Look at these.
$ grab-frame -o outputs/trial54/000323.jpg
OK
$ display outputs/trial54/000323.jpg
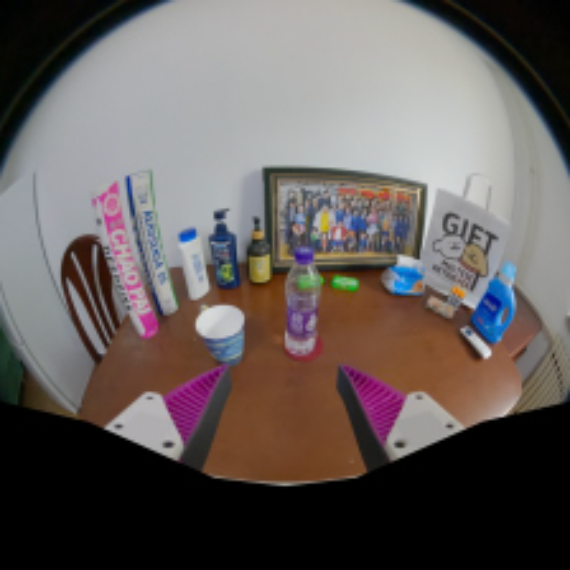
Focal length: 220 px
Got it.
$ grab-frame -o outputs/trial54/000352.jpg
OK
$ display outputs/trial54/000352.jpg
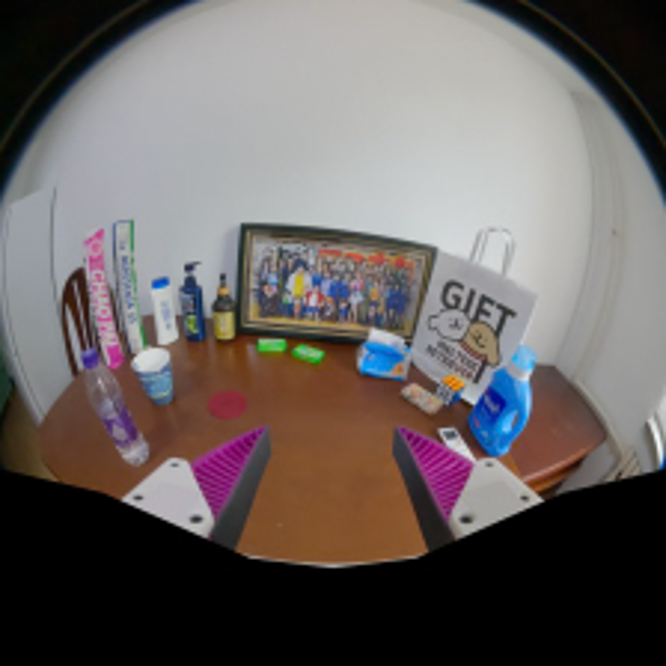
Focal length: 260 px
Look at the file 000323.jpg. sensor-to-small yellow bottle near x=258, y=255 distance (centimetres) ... 62.5
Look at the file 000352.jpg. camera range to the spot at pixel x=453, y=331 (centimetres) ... 63.4
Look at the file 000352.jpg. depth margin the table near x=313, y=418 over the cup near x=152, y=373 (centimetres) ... 11.5
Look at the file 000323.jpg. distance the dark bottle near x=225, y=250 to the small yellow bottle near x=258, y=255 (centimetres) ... 9.5
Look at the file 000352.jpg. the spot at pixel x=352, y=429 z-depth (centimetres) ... 51.0
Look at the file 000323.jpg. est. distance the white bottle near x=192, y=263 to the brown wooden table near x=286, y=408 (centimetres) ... 43.1
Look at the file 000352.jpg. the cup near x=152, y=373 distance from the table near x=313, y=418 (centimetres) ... 34.6
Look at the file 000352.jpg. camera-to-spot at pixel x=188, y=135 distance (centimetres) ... 55.5
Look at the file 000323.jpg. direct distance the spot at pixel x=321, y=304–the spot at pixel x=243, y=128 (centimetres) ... 59.2
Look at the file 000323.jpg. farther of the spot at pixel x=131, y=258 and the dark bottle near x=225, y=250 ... dark bottle near x=225, y=250
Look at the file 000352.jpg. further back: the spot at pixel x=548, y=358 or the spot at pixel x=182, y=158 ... spot at pixel x=548, y=358
